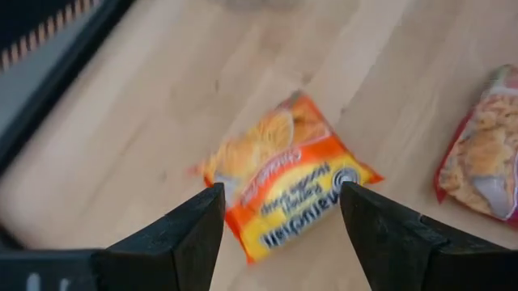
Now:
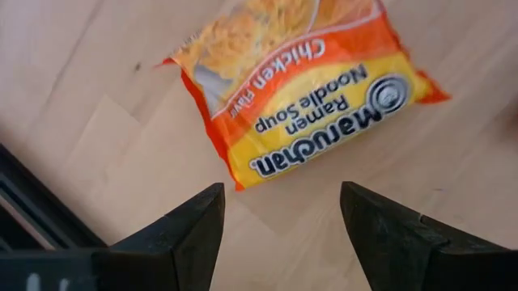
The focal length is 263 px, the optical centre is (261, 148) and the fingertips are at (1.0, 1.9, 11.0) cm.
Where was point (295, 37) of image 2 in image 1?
[281, 149]
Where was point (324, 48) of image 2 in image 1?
[300, 155]
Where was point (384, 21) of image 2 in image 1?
[333, 137]
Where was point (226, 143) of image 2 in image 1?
[240, 226]
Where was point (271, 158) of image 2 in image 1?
[274, 233]
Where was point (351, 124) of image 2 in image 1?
[326, 202]
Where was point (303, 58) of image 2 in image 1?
[287, 162]
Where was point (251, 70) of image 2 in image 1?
[254, 172]
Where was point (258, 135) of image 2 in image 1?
[263, 217]
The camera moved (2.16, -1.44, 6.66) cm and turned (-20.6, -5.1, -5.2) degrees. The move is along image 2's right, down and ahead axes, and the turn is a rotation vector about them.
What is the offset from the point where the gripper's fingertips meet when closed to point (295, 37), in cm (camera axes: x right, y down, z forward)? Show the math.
Same point in image 1: (281, 149)
Lens distortion: small
Corrected for the turn = (281, 149) rotated by (20.6, 5.1, 5.2) degrees = (311, 53)
Parallax in x = 311 - 295 = 16 px
Pixels from centre = 311 - 261 = 50 px
Depth = (focal length * move right - pixels from centre * move ahead) / parallax = (263 * 2.16 - 50 * 6.66) / 16 = (568.08 - 333) / 16 = 235.08 / 16 = 14.7 cm
Right of the camera = (x - centre x) * depth / focal length = (295 - 261) * 14.7 / 263 = 1.9 cm
Down from the camera = (y - centre y) * depth / focal length = (37 - 148) * 14.7 / 263 = -6.2 cm
From the fingertips = (right, down, depth) - fingertips = (1.9, -6.2, 14.7) - (1.0, 1.9, 11.0) = (0.9, -8.1, 3.7) cm
If I closed now, would that point be between the fingertips? no
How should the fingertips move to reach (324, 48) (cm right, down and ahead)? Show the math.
Same point in image 1: (300, 155)
Lens distortion: small, but there's too little parallax to triangulate reliably
Depth ~ 14.0 cm
Right of the camera = (x - centre x) * depth / focal length = (324 - 261) * 14.0 / 263 = 3.4 cm
Down from the camera = (y - centre y) * depth / focal length = (48 - 148) * 14.0 / 263 = -5.3 cm
From the fingertips = (right, down, depth) - fingertips = (3.4, -5.3, 14.0) - (1.0, 1.9, 11.0) = (2.4, -7.2, 3.0) cm
If I closed now, would that point be between the fingertips? no
